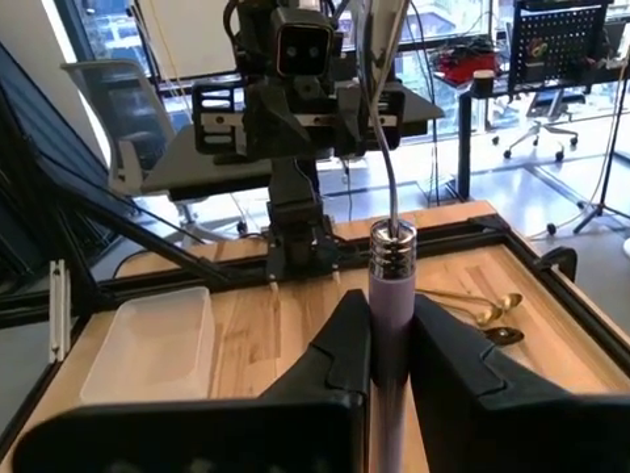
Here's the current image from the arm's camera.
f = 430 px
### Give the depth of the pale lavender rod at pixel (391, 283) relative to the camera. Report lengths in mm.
That's 88mm.

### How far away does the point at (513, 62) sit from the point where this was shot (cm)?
The camera is 200.8cm from the point at (513, 62).

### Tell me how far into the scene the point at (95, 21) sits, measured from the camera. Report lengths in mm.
Maybe 3151mm.

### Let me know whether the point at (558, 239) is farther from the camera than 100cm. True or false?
True

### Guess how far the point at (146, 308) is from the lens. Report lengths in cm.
The camera is 64.6cm from the point at (146, 308).

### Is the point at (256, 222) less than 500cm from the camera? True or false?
True

